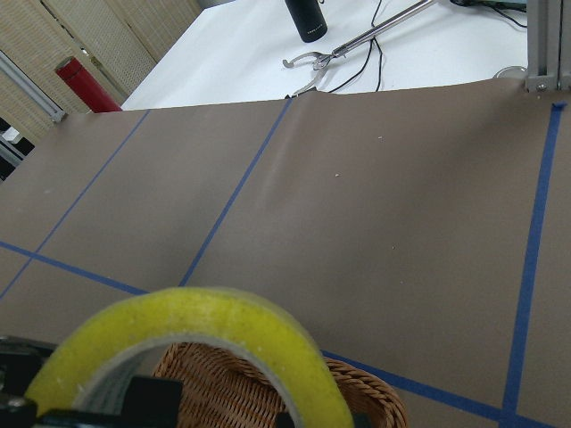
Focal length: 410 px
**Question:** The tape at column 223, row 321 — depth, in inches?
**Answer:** 5.2

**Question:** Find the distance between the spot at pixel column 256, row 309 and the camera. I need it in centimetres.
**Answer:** 13.4

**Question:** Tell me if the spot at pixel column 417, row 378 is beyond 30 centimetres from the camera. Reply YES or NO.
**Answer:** YES

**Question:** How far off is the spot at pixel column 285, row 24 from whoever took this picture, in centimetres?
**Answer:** 113.4

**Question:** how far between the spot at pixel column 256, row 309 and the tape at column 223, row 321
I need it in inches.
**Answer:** 0.4

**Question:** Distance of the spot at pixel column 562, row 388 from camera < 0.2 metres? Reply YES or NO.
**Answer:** NO

